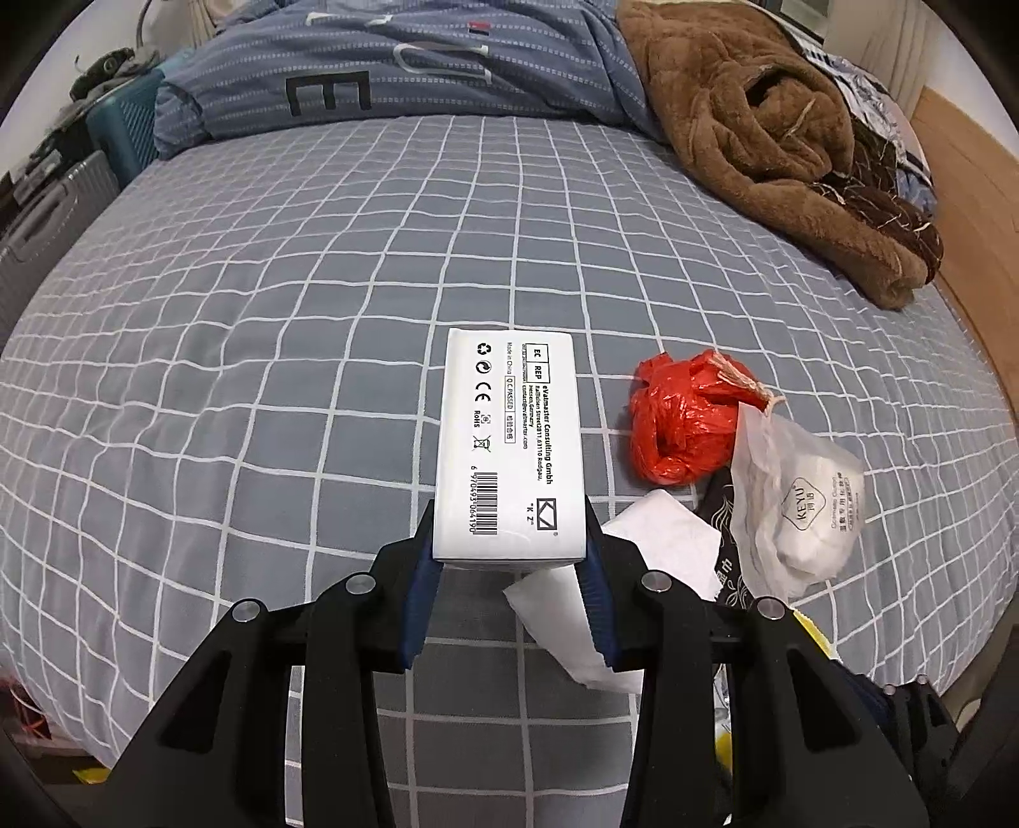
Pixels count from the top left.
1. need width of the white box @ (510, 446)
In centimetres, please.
3.8
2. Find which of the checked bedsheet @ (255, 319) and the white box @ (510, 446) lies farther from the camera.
checked bedsheet
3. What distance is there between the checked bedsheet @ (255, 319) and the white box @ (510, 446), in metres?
0.228
